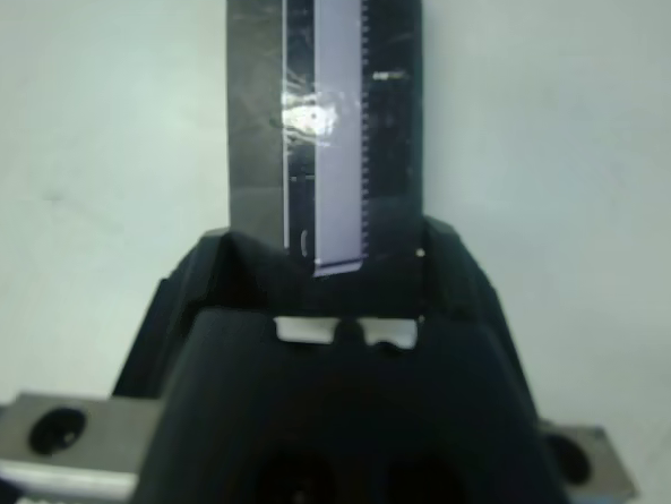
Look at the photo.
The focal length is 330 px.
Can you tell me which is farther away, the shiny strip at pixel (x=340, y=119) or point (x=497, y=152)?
point (x=497, y=152)
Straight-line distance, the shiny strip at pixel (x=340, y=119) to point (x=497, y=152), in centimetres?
6.9 cm
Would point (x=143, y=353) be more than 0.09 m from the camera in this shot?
no
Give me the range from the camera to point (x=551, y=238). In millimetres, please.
130 mm
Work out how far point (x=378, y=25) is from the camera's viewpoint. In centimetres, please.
10.1 cm
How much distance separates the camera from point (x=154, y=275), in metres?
0.133 m
